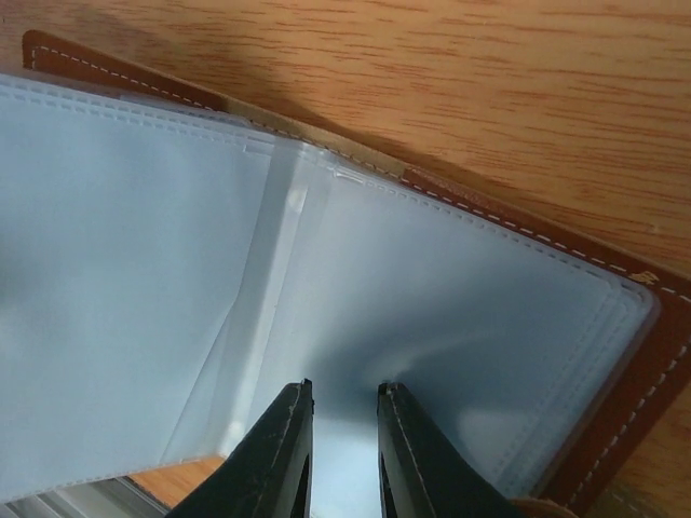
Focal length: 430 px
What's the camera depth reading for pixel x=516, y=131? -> The distance from the camera to pixel x=516, y=131 comes out to 7.5 cm.
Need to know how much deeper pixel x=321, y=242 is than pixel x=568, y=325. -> Along the optical axis, pixel x=321, y=242 is offset behind pixel x=568, y=325 by 2.0 cm.
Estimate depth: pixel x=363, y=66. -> From where the picture was taken, pixel x=363, y=66 is about 8.5 cm away.
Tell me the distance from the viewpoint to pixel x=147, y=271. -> In camera coordinates, pixel x=147, y=271 has a depth of 8.5 cm.
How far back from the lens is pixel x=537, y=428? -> Pixel x=537, y=428 appears at a camera distance of 8.0 cm.
